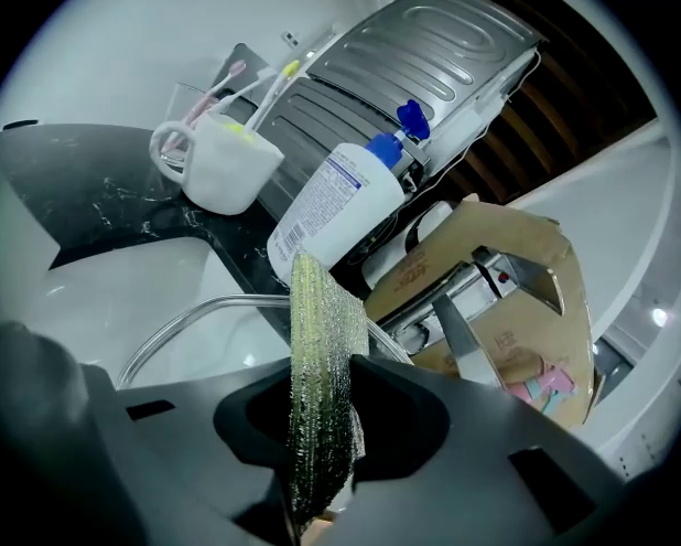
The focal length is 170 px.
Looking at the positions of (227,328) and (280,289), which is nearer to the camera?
(227,328)

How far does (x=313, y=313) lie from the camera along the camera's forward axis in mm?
81

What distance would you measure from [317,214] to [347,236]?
3.2 cm

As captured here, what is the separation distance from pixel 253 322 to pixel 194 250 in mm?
97

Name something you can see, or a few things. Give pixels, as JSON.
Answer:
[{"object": "yellow-green mesh scrubber", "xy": [320, 398]}]

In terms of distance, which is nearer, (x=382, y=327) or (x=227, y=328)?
(x=227, y=328)

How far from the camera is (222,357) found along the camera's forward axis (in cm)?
10.9

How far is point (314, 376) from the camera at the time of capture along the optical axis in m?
0.067

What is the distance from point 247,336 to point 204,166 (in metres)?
0.166

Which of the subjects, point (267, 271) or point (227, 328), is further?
point (267, 271)

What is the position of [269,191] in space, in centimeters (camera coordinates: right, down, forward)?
(-24.2, -27.7, 50.5)

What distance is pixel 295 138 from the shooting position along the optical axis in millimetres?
426

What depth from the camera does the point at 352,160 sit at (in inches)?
4.64

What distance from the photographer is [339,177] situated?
0.122m

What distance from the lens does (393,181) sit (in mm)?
117

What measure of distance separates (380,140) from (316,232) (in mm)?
99

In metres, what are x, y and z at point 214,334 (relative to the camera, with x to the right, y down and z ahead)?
(-0.104, 0.051, 0.113)

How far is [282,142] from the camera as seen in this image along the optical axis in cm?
44.3
